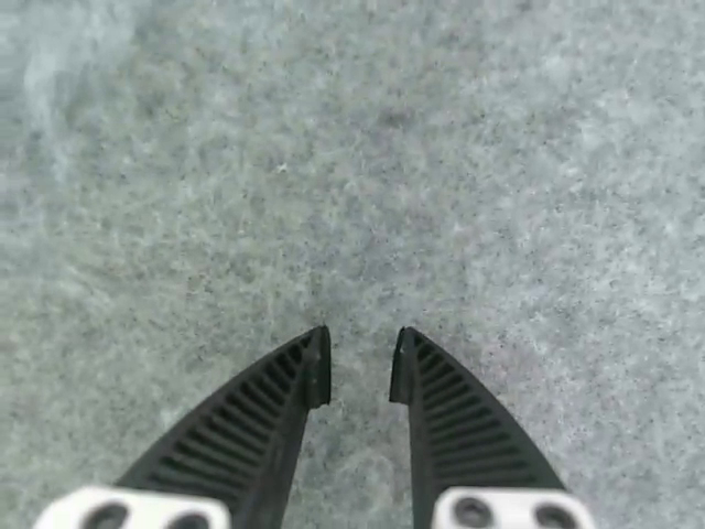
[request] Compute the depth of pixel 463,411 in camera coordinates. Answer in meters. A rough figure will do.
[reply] 0.10 meters
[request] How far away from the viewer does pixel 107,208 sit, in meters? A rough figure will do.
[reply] 0.13 meters
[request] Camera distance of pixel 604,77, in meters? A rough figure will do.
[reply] 0.16 meters
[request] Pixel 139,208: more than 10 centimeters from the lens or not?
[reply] yes
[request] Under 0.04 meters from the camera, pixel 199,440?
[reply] no
